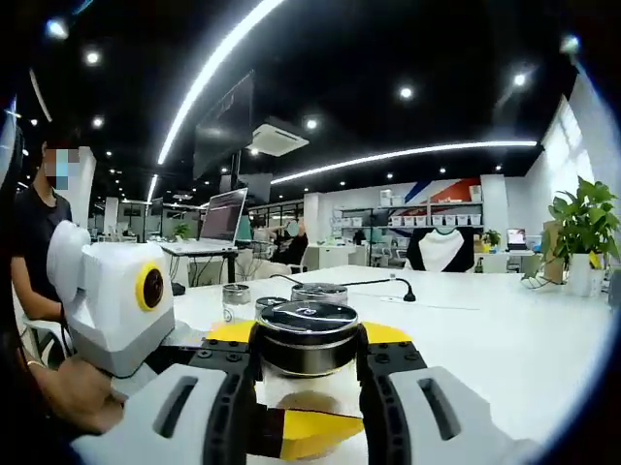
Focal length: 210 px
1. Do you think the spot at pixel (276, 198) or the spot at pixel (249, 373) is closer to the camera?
That would be the spot at pixel (249, 373).
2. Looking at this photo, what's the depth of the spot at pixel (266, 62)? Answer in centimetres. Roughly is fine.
Maybe 172 cm.
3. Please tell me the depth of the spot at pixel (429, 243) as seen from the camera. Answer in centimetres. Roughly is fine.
It's 111 cm away.
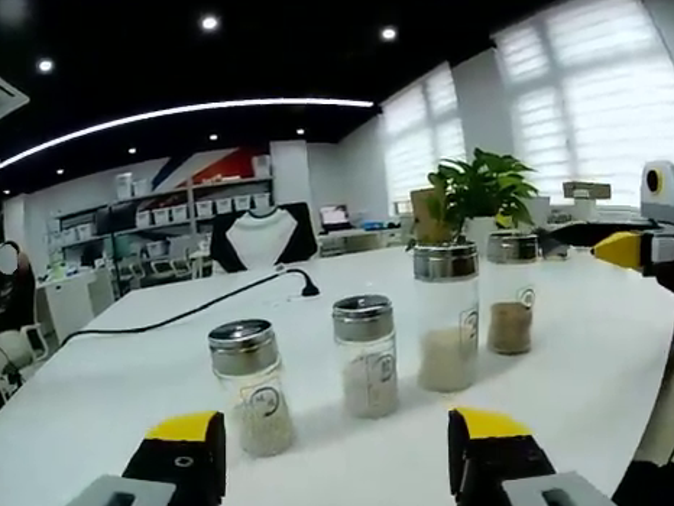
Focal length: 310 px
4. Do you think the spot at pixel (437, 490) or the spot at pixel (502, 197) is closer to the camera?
That would be the spot at pixel (437, 490).
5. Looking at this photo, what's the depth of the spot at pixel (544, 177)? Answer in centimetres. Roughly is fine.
Maybe 209 cm.
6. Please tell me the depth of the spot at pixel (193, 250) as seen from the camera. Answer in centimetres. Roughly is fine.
It's 440 cm away.
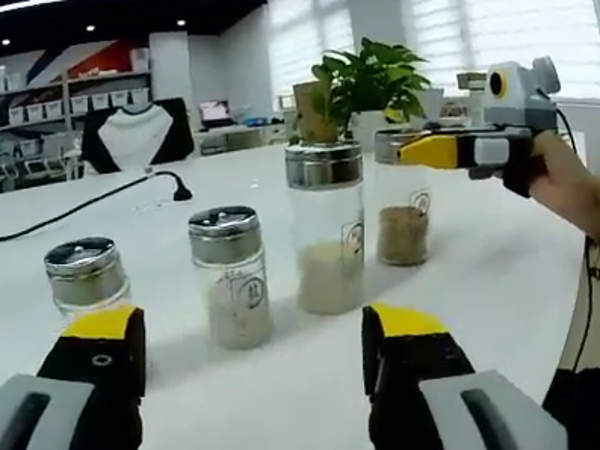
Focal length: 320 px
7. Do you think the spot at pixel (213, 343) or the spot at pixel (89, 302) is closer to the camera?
That would be the spot at pixel (89, 302).
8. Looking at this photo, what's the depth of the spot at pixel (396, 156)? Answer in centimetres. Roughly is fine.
Maybe 26 cm.
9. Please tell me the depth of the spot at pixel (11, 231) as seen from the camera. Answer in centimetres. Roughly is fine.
It's 40 cm away.
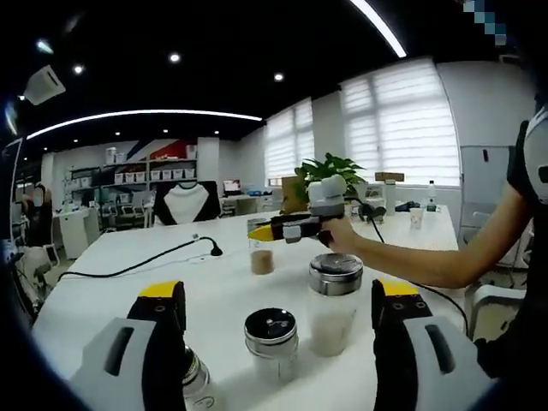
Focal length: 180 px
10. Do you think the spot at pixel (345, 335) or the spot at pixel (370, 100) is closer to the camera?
That would be the spot at pixel (345, 335).
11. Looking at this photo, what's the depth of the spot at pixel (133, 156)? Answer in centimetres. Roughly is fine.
Maybe 370 cm.
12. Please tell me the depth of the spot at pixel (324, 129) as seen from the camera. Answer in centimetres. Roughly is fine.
It's 284 cm away.
